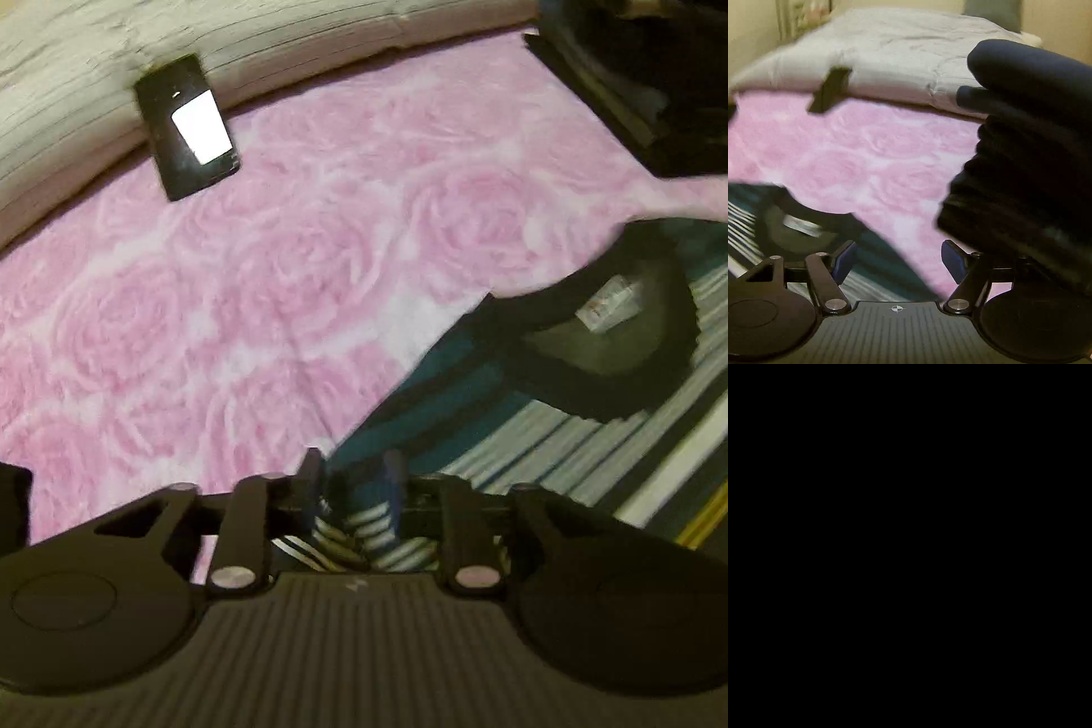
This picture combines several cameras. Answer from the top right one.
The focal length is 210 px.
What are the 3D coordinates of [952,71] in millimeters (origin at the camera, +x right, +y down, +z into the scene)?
(101, -256, 427)

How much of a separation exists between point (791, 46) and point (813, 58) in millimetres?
168

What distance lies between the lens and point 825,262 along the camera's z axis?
0.087 metres

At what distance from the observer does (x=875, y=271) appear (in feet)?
0.607

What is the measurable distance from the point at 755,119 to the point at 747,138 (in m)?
0.080

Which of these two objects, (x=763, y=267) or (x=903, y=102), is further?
(x=903, y=102)

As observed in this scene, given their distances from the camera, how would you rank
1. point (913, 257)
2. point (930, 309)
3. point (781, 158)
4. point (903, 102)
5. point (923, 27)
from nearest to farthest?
point (930, 309), point (913, 257), point (781, 158), point (903, 102), point (923, 27)

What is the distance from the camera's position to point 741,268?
0.159 meters

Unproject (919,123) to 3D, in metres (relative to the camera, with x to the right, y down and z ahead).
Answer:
(0.018, -0.111, 0.383)

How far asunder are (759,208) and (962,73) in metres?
0.472

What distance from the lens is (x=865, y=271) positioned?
184 mm

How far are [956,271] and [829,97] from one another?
0.472 metres

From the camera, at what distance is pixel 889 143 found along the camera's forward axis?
1.090 ft

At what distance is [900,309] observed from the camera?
5.3 centimetres

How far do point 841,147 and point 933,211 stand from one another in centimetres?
17.8

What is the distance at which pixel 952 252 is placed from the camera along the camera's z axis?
0.108 meters

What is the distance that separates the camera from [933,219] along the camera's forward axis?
0.239 m

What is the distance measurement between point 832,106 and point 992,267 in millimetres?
435

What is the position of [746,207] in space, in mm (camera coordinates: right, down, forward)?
(-220, 30, 215)

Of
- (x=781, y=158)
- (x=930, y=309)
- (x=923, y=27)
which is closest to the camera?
(x=930, y=309)

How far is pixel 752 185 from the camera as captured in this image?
0.795 ft

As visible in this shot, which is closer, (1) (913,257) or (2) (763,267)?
(2) (763,267)

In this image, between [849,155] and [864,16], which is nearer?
[849,155]
